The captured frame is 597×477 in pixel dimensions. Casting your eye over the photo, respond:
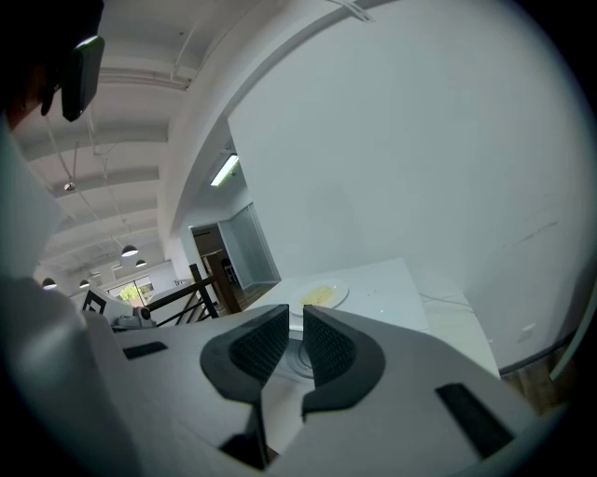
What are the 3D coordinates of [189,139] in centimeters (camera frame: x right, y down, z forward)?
(-109.1, -100.7, 105.3)

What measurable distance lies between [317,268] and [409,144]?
0.61 meters

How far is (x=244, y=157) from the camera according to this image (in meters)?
0.75

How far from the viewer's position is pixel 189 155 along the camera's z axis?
1104mm

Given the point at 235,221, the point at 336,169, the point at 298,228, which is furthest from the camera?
the point at 235,221

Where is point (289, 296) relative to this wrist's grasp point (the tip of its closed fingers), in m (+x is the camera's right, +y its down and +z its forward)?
(-0.014, 0.123, 0.291)

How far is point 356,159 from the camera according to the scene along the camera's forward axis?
0.44 meters

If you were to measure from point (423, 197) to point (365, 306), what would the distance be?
394mm

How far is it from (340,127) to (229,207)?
14.192ft

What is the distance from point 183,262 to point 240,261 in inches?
70.12

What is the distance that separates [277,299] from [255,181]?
63.3cm

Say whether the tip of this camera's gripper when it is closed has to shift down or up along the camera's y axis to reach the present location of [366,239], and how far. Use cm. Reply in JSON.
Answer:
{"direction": "up", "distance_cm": 4.4}

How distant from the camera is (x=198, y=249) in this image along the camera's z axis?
3674 mm

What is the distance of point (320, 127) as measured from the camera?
18.57 inches

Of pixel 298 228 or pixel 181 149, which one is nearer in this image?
pixel 298 228

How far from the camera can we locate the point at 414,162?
0.34m

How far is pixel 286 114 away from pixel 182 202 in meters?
1.99

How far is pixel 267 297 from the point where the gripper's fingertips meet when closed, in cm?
38.3

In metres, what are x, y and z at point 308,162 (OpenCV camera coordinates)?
(0.048, -0.314, 0.545)

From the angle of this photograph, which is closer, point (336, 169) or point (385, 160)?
point (385, 160)

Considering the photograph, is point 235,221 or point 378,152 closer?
point 378,152

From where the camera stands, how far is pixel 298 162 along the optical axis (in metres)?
0.57

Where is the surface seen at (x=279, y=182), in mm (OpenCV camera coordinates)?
(-84, -269, 653)

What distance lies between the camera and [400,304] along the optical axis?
0.656 ft

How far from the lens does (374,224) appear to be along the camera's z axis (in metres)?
0.47

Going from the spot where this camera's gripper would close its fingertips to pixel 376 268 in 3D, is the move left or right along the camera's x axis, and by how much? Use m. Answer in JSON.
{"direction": "right", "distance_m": 0.241}

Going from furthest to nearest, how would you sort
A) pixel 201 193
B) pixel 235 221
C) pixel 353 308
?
pixel 235 221 > pixel 201 193 > pixel 353 308
